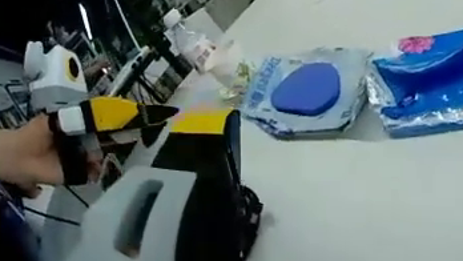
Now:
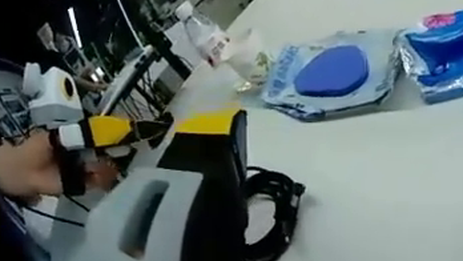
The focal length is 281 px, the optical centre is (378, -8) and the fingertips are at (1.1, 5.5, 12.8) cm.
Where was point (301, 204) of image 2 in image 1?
[261, 222]
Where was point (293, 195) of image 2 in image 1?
[253, 212]
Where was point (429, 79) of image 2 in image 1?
[394, 111]
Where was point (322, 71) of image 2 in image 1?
[297, 87]
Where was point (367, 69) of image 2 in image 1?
[339, 91]
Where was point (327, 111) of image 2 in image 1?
[296, 131]
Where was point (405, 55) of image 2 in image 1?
[371, 83]
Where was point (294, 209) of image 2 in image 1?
[254, 226]
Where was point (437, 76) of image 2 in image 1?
[403, 108]
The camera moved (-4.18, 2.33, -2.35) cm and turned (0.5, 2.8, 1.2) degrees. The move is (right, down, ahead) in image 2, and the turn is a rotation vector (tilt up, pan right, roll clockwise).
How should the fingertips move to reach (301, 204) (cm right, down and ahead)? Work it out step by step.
In image 1: (261, 222)
Lens distortion: too large to triangulate
Depth by eye ≈ 19.3 cm
Right of the camera ≈ -7.0 cm
Down from the camera ≈ 19.1 cm
Offset = (right, down, depth) - fingertips = (-7.0, 19.1, 19.3) - (1.1, 5.5, 12.8) = (-8.1, 13.6, 6.5) cm
Between the fingers? no
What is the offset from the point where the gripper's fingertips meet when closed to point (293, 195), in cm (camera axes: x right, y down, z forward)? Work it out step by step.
In image 1: (253, 212)
Lens distortion: too large to triangulate
Depth by eye ≈ 19.0 cm
Right of the camera ≈ -7.5 cm
Down from the camera ≈ 17.7 cm
Offset = (right, down, depth) - fingertips = (-7.5, 17.7, 19.0) - (1.1, 5.5, 12.8) = (-8.6, 12.2, 6.2) cm
Between the fingers? no
